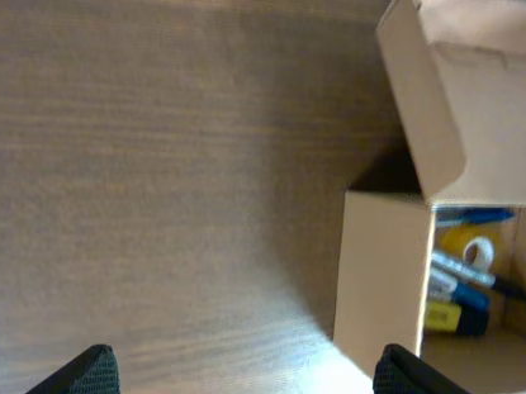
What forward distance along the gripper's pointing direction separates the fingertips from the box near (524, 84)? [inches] 10.1 in.
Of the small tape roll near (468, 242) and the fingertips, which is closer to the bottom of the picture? The fingertips are nearer the bottom of the picture than the small tape roll near (468, 242).
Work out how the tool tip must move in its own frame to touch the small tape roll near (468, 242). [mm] The TCP reaches the small tape roll near (468, 242) after a tool-frame translation of 197 mm to the right, 112 mm down and 257 mm forward.
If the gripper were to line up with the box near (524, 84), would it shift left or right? The answer is right.
